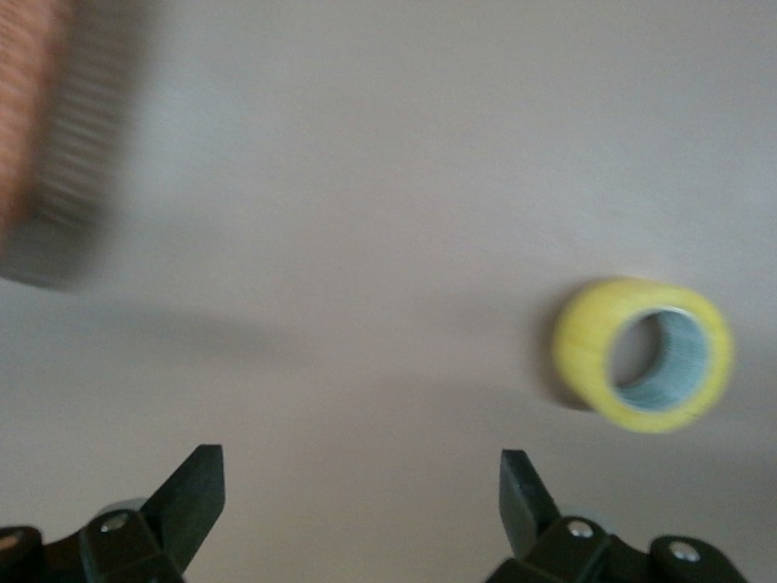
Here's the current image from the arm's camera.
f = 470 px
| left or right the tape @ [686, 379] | Right. |
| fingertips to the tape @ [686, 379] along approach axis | 7.3 inches. |
